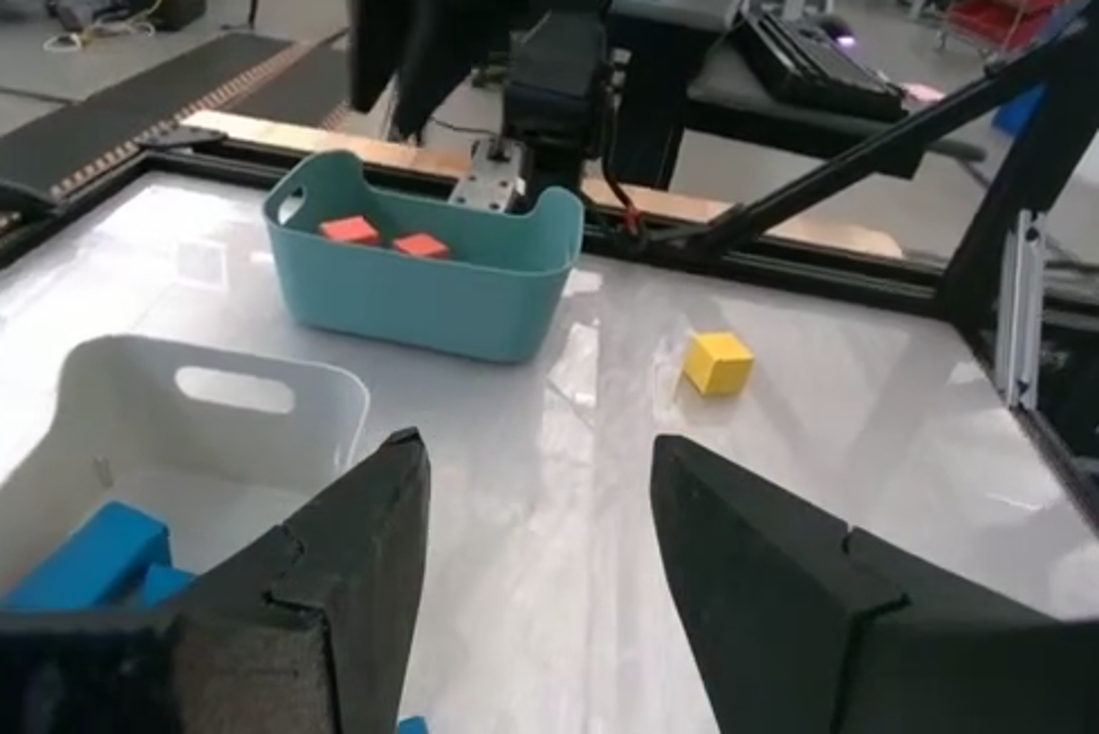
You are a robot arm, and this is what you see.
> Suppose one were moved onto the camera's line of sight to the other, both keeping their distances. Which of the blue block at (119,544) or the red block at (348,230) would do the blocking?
the blue block
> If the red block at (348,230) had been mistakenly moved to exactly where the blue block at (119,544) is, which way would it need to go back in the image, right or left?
right
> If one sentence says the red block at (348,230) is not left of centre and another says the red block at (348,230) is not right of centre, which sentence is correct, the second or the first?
the second
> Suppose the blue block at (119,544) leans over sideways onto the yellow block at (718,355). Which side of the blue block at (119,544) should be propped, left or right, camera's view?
right
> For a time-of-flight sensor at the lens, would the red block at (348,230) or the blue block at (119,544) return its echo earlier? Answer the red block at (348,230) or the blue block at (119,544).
the blue block
